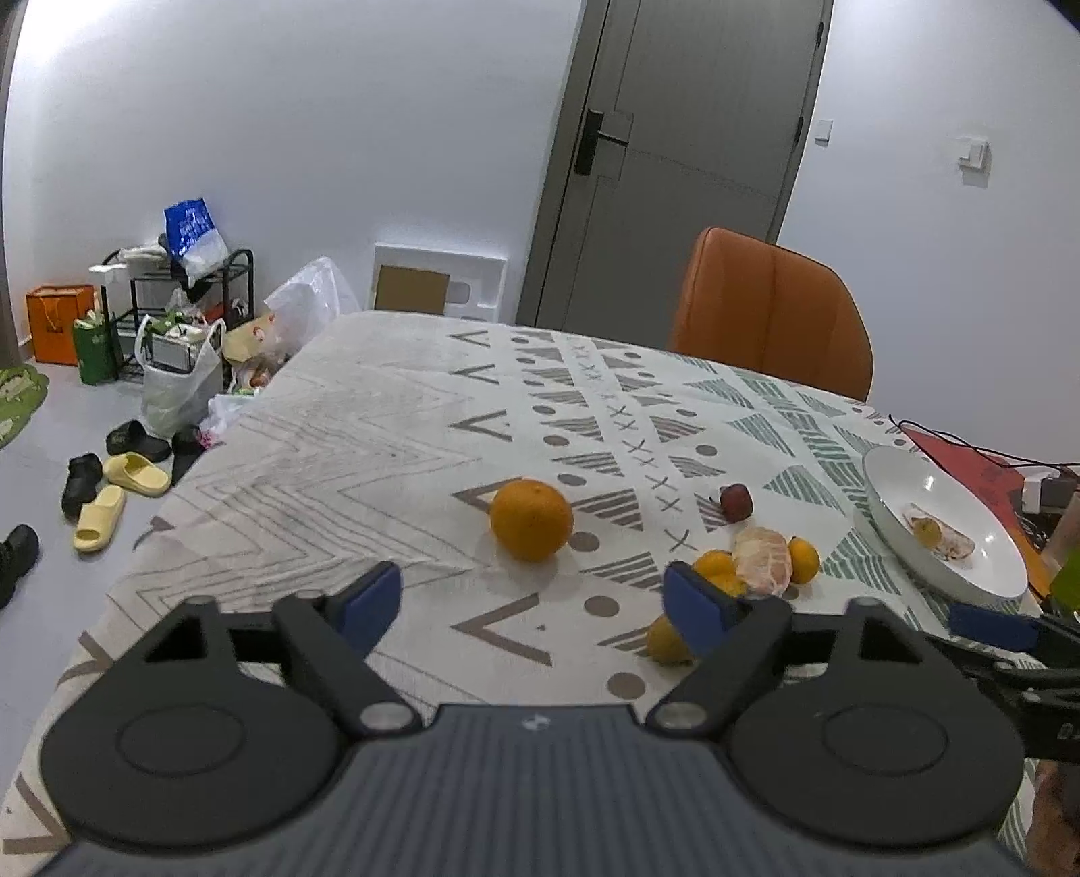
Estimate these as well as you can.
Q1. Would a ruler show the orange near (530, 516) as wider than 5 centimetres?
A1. nope

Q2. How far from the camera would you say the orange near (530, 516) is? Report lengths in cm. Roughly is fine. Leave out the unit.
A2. 24

